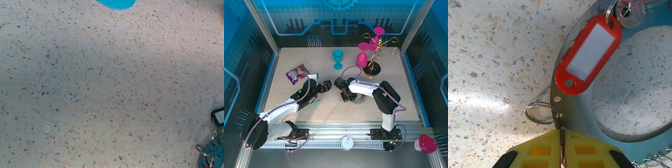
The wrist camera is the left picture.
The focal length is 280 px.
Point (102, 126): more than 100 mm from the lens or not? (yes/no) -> yes
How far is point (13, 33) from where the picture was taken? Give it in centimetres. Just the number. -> 26.4
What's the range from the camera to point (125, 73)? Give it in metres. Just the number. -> 0.304
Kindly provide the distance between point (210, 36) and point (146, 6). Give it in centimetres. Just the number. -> 11.2
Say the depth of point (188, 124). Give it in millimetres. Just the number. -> 314
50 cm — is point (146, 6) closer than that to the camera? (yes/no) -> yes
